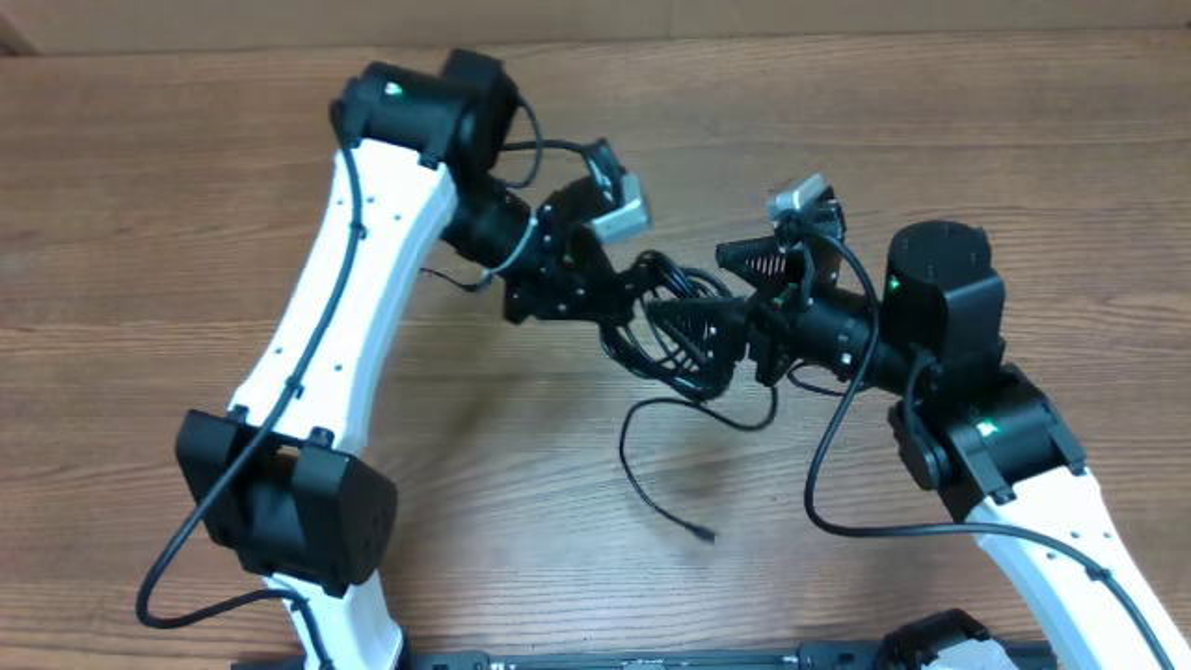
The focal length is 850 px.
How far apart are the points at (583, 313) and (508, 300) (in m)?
0.069
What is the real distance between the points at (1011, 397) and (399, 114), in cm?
40.0
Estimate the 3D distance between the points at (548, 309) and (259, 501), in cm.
24.9
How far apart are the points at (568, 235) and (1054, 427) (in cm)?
33.4
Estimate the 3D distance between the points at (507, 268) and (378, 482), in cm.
19.0
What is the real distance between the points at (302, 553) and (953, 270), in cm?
40.5
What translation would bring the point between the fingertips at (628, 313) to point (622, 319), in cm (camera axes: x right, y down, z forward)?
-0.5, 0.4, -0.2
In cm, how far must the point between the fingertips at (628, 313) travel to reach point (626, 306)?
1.4
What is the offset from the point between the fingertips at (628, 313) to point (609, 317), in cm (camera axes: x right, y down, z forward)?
-1.5, 0.3, -0.7
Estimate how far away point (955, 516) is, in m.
0.520
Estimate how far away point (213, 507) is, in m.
0.463
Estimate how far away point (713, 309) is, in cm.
58.0
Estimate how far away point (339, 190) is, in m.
0.485
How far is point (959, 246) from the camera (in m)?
0.503
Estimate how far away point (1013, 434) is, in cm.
49.3
